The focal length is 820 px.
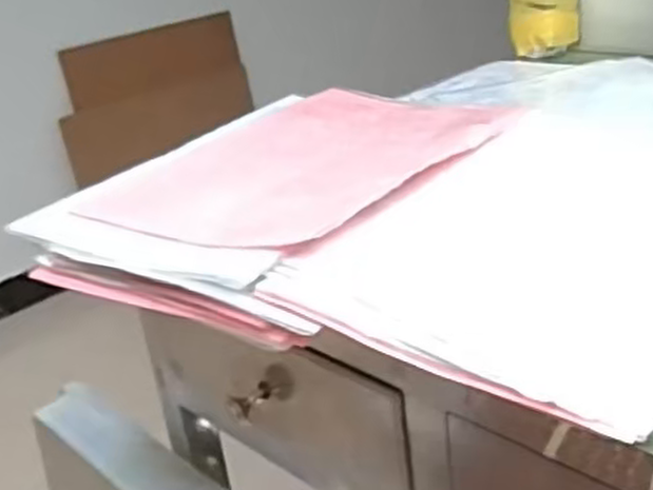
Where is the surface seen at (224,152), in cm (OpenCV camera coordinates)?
(-8.1, -7.4, 65.2)

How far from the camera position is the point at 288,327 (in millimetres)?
422

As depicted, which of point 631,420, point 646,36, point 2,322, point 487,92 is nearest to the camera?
point 631,420

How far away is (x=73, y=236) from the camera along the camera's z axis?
1.737 feet

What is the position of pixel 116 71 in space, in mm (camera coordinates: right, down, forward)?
(-549, -459, 2172)

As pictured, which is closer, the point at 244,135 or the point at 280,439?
the point at 280,439

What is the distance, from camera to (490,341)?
1.273ft

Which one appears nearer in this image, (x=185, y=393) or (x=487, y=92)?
(x=185, y=393)

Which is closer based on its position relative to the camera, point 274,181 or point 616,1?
point 274,181

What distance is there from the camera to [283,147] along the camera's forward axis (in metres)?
0.652

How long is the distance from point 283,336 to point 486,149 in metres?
0.226

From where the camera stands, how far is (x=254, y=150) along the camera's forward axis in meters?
0.652

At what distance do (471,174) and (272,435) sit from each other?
21.7 cm

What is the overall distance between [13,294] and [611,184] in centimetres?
182.5

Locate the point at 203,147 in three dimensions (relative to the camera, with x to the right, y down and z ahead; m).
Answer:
(-0.099, -0.080, 0.667)

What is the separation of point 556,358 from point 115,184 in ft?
1.196

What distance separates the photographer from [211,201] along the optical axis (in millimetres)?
566

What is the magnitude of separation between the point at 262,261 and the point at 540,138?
9.94 inches

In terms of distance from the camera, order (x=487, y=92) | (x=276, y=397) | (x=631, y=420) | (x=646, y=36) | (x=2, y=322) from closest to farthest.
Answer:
(x=631, y=420), (x=276, y=397), (x=487, y=92), (x=646, y=36), (x=2, y=322)

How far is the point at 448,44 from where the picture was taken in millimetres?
2821

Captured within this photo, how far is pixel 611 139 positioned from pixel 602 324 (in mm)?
237

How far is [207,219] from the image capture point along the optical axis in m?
0.540

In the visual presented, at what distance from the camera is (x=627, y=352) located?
1.229ft
